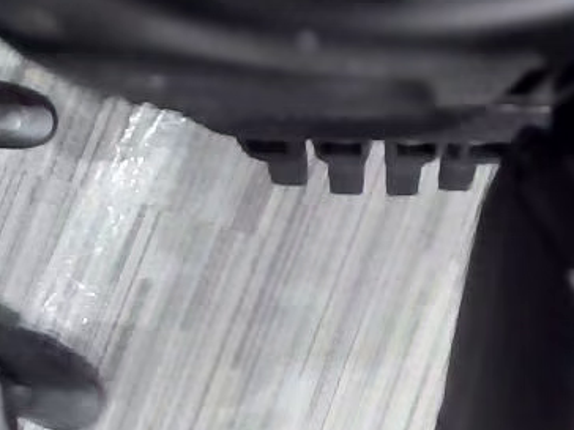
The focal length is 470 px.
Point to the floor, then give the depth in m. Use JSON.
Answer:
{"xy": [249, 322], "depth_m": 0.685}

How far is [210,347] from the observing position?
683 mm

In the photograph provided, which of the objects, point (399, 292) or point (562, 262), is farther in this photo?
point (399, 292)

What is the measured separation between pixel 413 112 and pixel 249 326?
652mm

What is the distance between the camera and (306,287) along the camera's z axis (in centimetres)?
68.7

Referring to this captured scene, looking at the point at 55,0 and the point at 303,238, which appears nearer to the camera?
the point at 55,0

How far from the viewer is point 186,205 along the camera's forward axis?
0.64 metres

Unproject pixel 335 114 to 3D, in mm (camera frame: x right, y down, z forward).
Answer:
(6, -13, 62)

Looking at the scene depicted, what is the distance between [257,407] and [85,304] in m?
0.27

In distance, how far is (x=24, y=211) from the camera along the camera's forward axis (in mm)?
618

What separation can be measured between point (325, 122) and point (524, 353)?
4.2 centimetres

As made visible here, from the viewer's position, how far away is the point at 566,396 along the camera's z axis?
0.04 m

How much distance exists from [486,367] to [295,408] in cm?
71.4

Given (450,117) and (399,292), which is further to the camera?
(399,292)

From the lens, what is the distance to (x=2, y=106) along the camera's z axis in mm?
557

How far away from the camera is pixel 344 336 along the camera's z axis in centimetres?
70.9

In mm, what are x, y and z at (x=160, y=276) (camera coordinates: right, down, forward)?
(-159, 80, 655)

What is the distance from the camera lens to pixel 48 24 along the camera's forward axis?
2.08 inches
